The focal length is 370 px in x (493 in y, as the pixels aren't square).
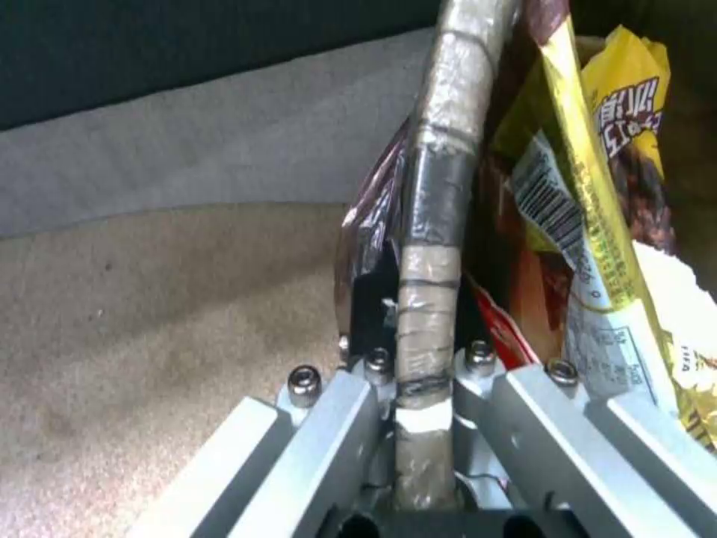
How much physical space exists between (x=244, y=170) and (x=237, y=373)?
154 mm

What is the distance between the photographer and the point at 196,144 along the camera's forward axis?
0.356m

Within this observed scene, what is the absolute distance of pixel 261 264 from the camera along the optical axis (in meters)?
0.391

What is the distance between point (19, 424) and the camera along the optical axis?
1.094 ft

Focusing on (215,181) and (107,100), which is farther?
(215,181)

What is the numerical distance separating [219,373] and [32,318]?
21.4 centimetres

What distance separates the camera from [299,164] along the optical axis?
370 millimetres

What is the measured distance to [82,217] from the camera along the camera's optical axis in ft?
1.355

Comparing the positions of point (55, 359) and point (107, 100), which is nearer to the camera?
point (107, 100)

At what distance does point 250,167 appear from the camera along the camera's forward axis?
0.377 meters

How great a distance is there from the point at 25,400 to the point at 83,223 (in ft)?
0.509

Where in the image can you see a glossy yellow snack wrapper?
[590,186]

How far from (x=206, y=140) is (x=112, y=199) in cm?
13.9

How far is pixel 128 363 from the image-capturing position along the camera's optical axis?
35.4cm

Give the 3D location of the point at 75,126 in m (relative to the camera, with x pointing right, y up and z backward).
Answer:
(-0.263, 0.100, -0.337)

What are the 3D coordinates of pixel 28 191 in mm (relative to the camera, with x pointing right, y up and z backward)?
(-346, 61, -379)

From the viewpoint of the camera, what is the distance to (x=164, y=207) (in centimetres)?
41.5
